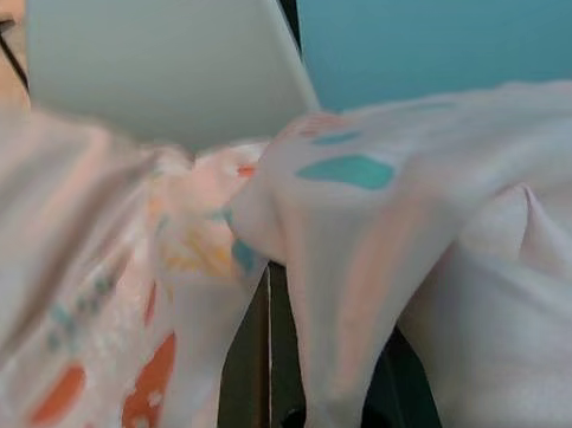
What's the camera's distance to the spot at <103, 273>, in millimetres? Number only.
257
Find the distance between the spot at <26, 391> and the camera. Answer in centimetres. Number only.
20.5
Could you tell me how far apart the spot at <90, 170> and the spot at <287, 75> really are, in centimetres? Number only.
20.1
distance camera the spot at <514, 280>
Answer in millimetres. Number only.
92
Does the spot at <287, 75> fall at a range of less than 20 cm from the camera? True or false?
False.
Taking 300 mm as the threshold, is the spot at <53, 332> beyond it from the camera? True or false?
False.
